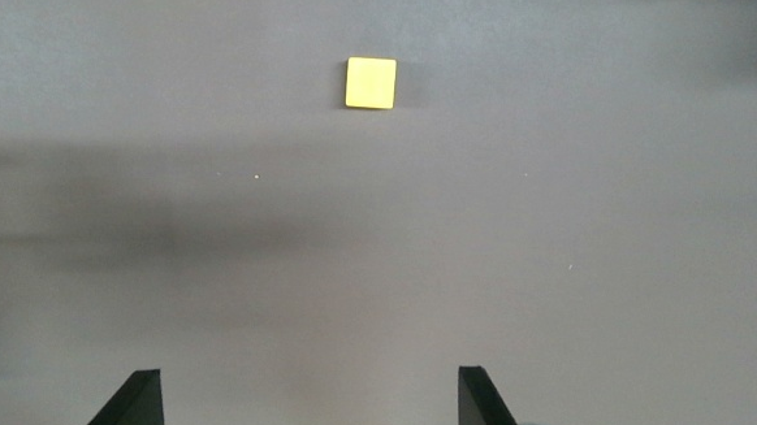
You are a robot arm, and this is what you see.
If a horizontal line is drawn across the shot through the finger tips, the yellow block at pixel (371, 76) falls above it.
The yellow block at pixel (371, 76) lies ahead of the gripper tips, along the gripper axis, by 38.7 centimeters.
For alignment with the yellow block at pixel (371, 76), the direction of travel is right.
